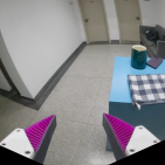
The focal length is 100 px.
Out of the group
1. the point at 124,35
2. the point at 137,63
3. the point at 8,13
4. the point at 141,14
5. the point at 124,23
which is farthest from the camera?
the point at 124,35

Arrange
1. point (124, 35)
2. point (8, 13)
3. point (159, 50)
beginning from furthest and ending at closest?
point (124, 35) > point (159, 50) > point (8, 13)

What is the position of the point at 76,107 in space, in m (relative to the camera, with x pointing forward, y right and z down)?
(1.578, -0.088, 0.386)

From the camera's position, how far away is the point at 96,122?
1.30m

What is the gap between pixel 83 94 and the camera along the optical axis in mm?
1785

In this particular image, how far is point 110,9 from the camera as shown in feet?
9.34

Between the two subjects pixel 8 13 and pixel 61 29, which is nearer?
pixel 8 13

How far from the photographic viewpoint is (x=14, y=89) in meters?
1.88

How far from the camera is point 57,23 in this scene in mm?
2297

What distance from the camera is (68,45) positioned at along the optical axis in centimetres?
286.9

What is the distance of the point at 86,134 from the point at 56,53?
1928 millimetres

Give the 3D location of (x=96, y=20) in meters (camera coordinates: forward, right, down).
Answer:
(3.391, 0.576, -2.360)

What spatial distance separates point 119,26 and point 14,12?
3.47 metres

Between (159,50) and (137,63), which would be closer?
(137,63)

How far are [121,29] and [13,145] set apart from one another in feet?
13.57

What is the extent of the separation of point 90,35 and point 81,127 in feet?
11.76

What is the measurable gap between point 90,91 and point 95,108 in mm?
372

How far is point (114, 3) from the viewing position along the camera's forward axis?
2.63 meters

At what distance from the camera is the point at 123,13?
2.90 m

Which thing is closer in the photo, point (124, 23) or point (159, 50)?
point (159, 50)

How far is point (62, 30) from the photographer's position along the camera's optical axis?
253.1 centimetres

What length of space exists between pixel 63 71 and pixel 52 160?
1980 mm

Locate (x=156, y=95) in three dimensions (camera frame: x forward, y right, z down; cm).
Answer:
(35.2, 31.9, 6.1)
